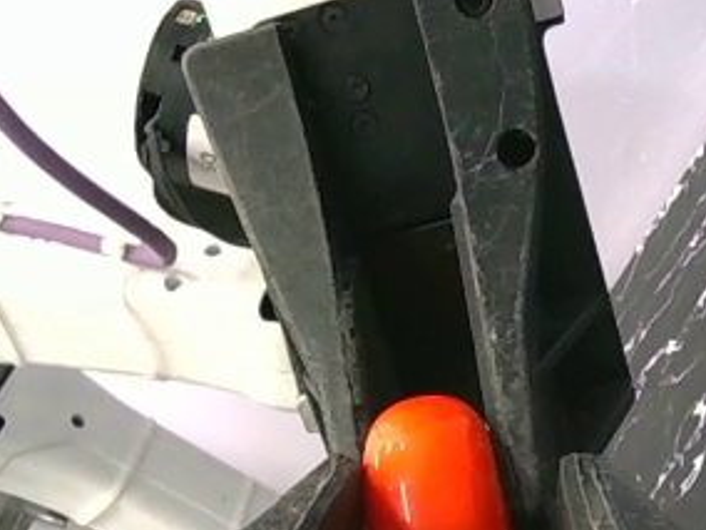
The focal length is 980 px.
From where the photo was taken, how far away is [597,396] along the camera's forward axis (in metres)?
0.21

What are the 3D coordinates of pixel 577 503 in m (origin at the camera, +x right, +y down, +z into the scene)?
(0.027, 0.029, 0.116)

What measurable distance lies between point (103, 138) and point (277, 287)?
0.59 m

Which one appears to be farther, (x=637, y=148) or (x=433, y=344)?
(x=637, y=148)

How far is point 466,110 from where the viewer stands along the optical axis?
19.4cm

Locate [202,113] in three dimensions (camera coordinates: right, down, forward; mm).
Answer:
(-30, -30, 210)

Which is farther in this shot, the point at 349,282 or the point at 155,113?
the point at 155,113

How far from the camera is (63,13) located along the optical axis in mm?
722

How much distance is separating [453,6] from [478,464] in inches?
3.85

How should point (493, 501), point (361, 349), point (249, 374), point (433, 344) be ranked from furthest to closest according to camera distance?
1. point (249, 374)
2. point (433, 344)
3. point (361, 349)
4. point (493, 501)

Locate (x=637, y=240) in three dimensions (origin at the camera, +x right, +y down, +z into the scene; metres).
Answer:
(0.219, -0.020, 0.738)

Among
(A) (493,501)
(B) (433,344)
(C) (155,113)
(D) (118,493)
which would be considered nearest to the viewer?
(A) (493,501)

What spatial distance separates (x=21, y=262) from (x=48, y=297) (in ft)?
0.06

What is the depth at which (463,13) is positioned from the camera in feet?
0.65

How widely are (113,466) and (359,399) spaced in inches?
13.36

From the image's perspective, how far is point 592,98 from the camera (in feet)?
2.30

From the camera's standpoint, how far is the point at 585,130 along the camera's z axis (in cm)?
71.3

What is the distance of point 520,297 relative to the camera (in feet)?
0.56

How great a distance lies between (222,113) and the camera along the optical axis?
8.20 inches

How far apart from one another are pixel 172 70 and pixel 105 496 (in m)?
0.26

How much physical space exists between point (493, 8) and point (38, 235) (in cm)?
25.4

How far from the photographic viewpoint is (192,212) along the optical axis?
33.2cm

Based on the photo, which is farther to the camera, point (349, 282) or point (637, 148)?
point (637, 148)
